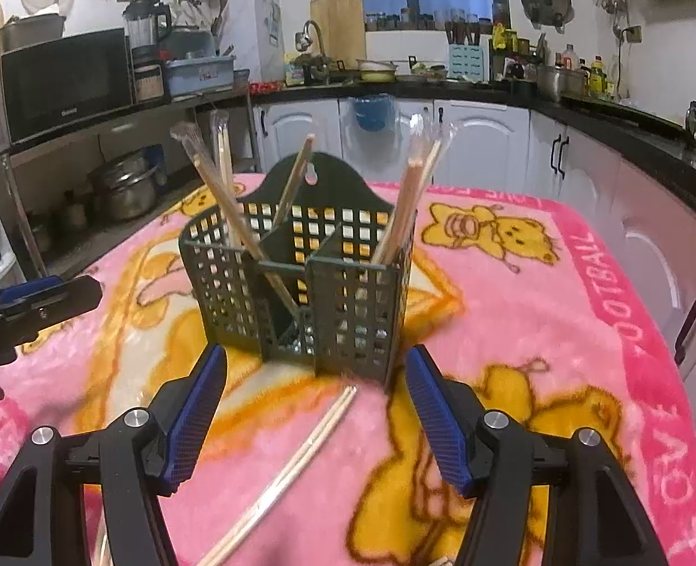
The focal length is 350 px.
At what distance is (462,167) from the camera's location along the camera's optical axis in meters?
1.35

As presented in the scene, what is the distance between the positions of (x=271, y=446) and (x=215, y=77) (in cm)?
150.6

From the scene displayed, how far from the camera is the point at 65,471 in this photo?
0.175 feet

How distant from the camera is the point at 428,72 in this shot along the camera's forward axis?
1414 mm

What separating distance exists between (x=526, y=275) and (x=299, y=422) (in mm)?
314

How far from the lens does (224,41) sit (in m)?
1.50

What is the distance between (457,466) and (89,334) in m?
0.40

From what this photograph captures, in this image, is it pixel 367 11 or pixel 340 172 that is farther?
pixel 367 11

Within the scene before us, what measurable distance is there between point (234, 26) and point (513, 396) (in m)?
2.06

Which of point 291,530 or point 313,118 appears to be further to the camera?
point 313,118

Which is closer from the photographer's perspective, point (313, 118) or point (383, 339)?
point (383, 339)

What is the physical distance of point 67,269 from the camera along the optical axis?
0.73 meters

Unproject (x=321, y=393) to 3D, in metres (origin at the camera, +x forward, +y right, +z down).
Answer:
(0.261, -0.020, 0.087)

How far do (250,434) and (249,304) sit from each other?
102mm

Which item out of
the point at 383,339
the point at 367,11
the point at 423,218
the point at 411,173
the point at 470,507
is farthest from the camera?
the point at 367,11

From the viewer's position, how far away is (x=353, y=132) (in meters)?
1.41

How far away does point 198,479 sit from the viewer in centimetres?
19.3

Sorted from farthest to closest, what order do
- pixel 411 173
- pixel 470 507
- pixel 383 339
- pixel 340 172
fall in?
pixel 340 172, pixel 383 339, pixel 470 507, pixel 411 173

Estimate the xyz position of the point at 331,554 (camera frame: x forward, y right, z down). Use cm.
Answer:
(15.5, -0.5, 15.9)

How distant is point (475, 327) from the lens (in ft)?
1.03

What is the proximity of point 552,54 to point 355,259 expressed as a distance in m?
1.90

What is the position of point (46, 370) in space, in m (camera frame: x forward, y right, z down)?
(0.258, -0.324, 0.103)

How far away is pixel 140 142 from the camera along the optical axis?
1261mm
